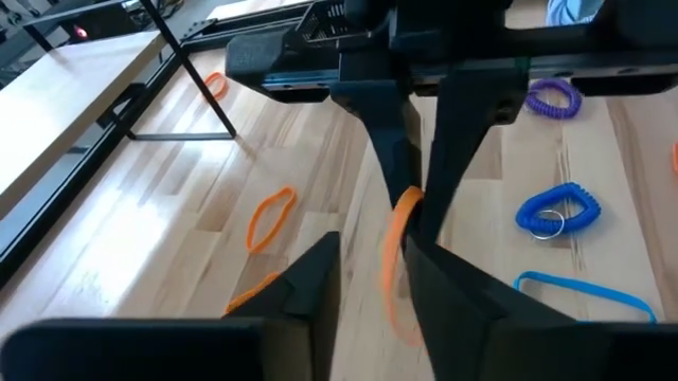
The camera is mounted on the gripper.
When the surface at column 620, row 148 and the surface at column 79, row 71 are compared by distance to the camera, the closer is the surface at column 620, row 148.
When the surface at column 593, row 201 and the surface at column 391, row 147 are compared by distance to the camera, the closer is the surface at column 391, row 147.
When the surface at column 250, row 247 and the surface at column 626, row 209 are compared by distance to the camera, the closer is the surface at column 626, row 209.
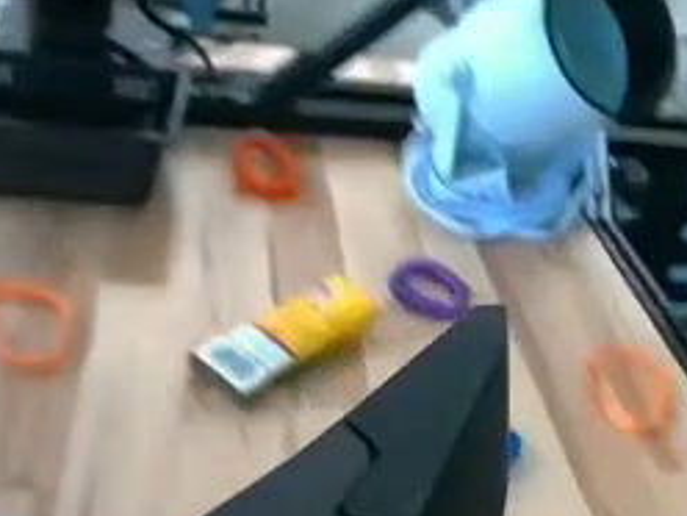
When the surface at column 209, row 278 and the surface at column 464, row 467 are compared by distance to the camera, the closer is the surface at column 464, row 467.
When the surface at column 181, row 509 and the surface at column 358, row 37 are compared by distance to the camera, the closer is the surface at column 181, row 509.
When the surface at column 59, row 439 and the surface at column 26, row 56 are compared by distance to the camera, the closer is the surface at column 59, row 439.
